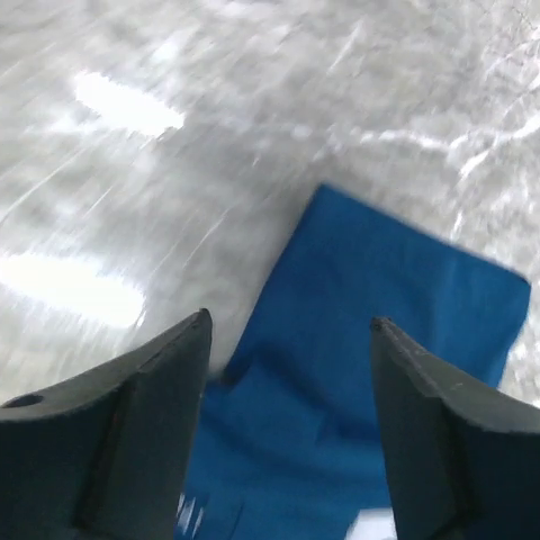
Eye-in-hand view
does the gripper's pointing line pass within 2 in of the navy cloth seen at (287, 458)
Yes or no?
No.
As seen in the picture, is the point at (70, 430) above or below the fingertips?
Below.
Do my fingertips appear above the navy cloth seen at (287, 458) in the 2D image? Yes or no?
Yes.
